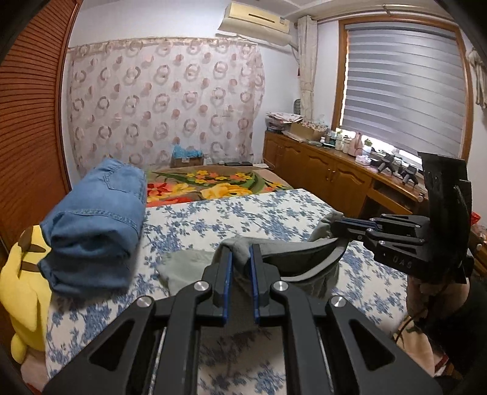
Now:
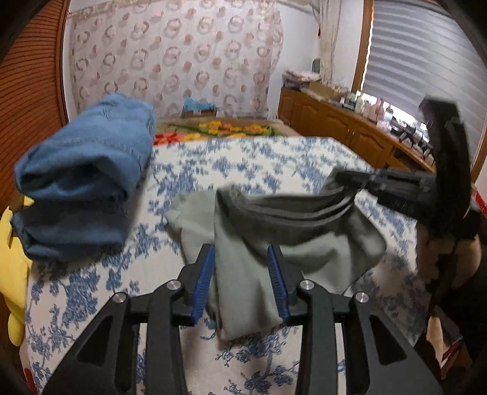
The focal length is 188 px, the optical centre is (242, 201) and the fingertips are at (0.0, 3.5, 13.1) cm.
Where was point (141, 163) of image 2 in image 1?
[137, 229]
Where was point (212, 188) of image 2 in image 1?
[192, 247]
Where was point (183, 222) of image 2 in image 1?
[169, 274]
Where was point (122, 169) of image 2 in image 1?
[125, 237]
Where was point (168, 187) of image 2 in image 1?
[158, 246]
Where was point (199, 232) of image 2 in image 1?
[181, 280]
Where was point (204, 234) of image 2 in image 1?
[184, 283]
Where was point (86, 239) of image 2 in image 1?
[100, 283]
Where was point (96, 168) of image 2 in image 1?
[107, 236]
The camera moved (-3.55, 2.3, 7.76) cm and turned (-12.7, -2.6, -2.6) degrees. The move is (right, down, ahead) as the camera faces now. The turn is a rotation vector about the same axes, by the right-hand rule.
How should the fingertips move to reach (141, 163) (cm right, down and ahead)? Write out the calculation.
In image 1: (137, 229)
Lens distortion: too large to triangulate
Estimated depth ≈ 19.0 cm
Right of the camera ≈ -11.5 cm
Down from the camera ≈ -4.4 cm
From the fingertips = (right, down, depth) - fingertips = (-11.5, -4.4, 19.0) - (0.0, 3.5, 13.1) = (-11.5, -7.9, 5.9) cm
Between the fingers? no
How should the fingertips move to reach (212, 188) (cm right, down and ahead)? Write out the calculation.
In image 1: (192, 247)
Lens distortion: too large to triangulate
Estimated depth ≈ 25.4 cm
Right of the camera = (x - centre x) * depth / focal length = (212 - 242) * 25.4 / 188 = -4.1 cm
Down from the camera = (y - centre y) * depth / focal length = (188 - 201) * 25.4 / 188 = -1.8 cm
From the fingertips = (right, down, depth) - fingertips = (-4.1, -1.8, 25.4) - (0.0, 3.5, 13.1) = (-4.1, -5.3, 12.3) cm
Between the fingers? no
